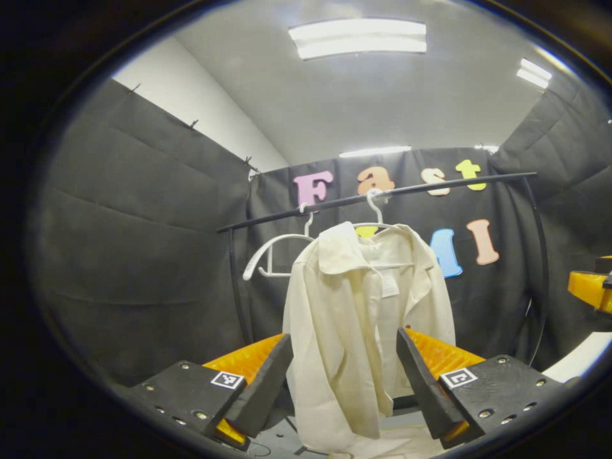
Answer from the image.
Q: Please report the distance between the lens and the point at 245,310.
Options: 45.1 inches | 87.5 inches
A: 45.1 inches
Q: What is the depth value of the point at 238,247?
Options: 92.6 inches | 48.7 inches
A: 48.7 inches
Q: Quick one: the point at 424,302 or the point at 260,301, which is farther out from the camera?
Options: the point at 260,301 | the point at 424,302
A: the point at 260,301
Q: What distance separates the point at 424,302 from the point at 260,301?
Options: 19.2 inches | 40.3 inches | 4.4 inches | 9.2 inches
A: 40.3 inches
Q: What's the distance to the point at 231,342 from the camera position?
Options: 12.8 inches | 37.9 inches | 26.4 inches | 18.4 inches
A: 37.9 inches
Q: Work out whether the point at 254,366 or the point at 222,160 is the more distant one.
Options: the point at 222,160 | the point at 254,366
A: the point at 222,160
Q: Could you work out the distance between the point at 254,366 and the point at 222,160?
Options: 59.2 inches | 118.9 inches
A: 59.2 inches
